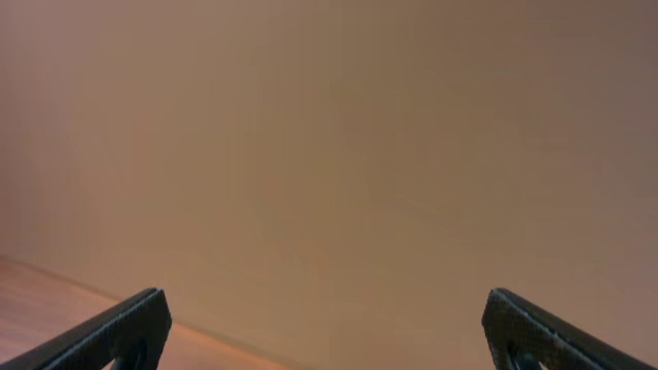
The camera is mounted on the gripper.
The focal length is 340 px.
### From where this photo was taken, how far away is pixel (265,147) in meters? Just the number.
0.446

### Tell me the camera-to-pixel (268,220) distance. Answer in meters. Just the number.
0.494

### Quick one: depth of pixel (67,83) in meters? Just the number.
0.430

